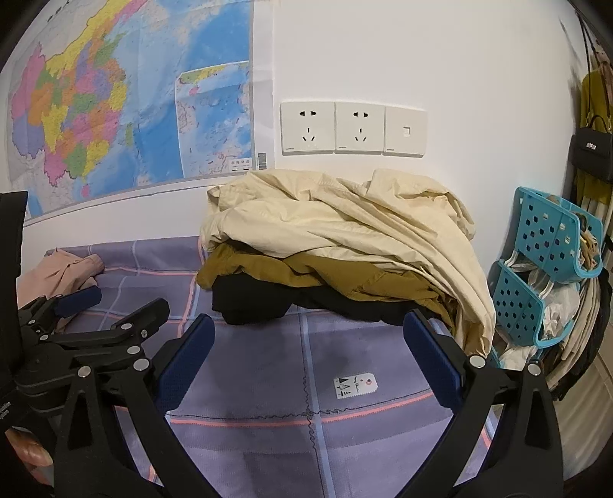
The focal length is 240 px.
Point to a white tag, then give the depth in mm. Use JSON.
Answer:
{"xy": [354, 385], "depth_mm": 187}

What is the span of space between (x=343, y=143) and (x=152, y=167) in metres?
0.304

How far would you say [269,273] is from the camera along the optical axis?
0.811 feet

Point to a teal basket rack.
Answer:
(548, 276)

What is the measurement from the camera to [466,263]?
0.737 feet

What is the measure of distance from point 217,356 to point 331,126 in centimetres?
31.8

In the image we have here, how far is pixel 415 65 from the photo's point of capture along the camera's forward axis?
0.836 feet

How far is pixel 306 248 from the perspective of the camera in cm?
23.5

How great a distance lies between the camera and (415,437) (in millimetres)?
135

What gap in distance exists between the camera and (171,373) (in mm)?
61

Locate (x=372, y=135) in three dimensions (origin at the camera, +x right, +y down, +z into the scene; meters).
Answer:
(0.093, -0.165, 0.303)

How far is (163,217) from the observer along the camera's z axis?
36.1 centimetres

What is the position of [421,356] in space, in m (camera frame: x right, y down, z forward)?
(0.048, 0.045, 0.084)

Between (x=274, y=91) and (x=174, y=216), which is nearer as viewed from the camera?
(x=274, y=91)

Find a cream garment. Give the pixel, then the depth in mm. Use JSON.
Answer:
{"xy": [345, 226], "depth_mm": 248}

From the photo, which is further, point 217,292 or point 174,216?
point 174,216

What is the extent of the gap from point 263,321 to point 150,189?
0.297 m

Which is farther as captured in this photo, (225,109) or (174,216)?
(174,216)

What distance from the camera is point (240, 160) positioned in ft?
1.041

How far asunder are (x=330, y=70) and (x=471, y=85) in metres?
0.265
